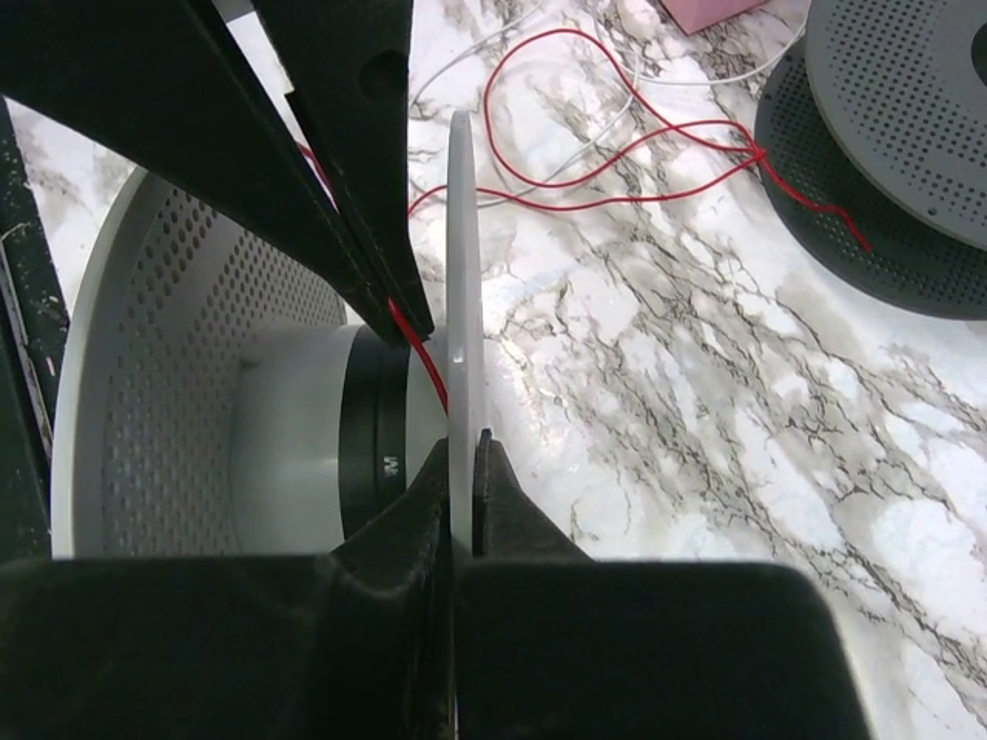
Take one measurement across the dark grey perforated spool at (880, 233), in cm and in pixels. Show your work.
True span ≈ 15.6 cm
Opposite edges: (762, 99), (956, 318)
Span in the image = sqrt((956 - 762)^2 + (318 - 99)^2) = 293 px
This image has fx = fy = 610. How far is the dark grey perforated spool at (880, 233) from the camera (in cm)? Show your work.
Depth = focal length * true span / span in the image = 610 * 15.6 / 293 = 32.5 cm
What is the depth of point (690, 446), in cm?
29.2
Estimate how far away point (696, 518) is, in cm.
28.3
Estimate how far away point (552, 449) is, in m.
0.294
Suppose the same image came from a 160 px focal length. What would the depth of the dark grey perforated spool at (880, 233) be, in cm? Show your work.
Depth = focal length * true span / span in the image = 160 * 15.6 / 293 = 8.5 cm
